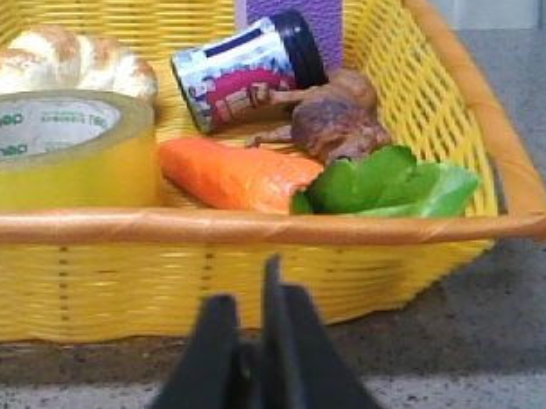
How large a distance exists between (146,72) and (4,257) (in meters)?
0.24

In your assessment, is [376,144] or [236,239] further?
[376,144]

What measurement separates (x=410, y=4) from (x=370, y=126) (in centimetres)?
11.3

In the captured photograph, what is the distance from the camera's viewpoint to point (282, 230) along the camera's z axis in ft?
0.88

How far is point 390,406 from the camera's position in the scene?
28.8 cm

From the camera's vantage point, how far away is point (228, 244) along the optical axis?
0.28 m

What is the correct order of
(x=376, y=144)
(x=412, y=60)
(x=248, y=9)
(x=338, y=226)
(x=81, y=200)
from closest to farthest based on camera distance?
(x=338, y=226) < (x=81, y=200) < (x=376, y=144) < (x=412, y=60) < (x=248, y=9)

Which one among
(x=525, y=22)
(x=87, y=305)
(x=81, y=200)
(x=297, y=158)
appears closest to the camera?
(x=87, y=305)

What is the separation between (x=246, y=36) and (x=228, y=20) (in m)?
0.13

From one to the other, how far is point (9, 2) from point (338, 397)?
0.55 metres

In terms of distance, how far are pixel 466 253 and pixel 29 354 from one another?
155 mm

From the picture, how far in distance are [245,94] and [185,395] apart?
1.307ft

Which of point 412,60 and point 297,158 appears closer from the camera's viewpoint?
point 297,158

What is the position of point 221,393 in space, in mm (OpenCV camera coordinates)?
(-5, 18, 87)

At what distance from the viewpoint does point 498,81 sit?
24.17 inches

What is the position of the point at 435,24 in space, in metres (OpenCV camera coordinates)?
(0.086, -0.095, 0.462)

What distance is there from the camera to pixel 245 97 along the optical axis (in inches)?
18.87

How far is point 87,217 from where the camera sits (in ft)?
0.87

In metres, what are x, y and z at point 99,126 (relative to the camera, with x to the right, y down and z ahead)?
(-0.078, -0.035, 0.394)

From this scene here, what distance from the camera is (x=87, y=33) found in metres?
0.61

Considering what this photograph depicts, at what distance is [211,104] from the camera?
0.48m

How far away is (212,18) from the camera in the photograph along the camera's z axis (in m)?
0.61

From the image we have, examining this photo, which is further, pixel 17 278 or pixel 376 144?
pixel 376 144
